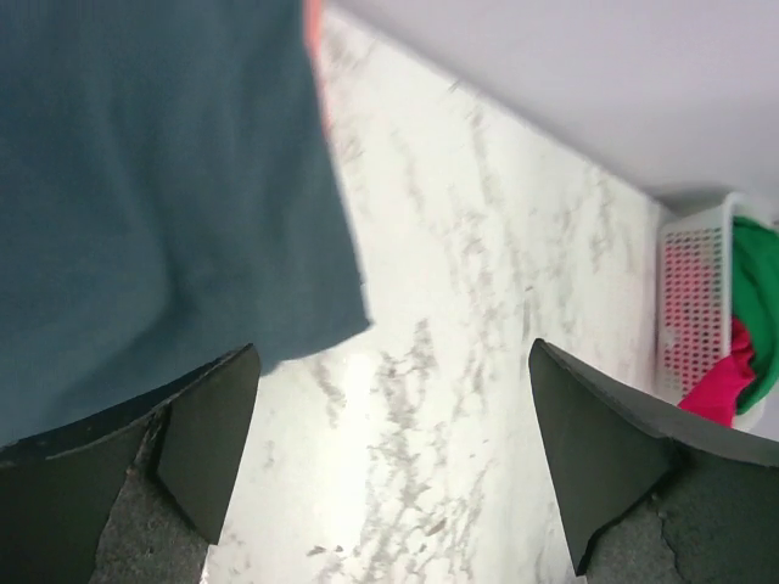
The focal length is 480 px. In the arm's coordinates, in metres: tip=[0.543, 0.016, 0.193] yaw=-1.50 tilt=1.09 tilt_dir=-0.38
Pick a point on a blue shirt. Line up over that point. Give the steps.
Blue shirt: pixel (146, 183)
Spot straight below the gripper: (203, 337)
Gap right in the image ≈ -0.043 m
Gap up in the image ≈ 0.077 m
Image right, in the arm's axes = (cos(yaw), sin(yaw)) = (cos(-1.50), sin(-1.50)) = (0.071, -0.997)
Image up, in the arm's axes = (-sin(yaw), cos(yaw)) = (0.997, 0.071)
Move = gap right · image right + gap up · image up = -0.043 · (0.071, -0.997) + 0.077 · (0.997, 0.071) = (0.074, 0.048) m
Goal = tip + move = (0.543, 0.016) + (0.074, 0.048) = (0.617, 0.064) m
Distance to move = √(0.074² + 0.048²) = 0.088 m
Lined up before the move (within 0.02 m)? 0.088 ≥ 0.02, so no
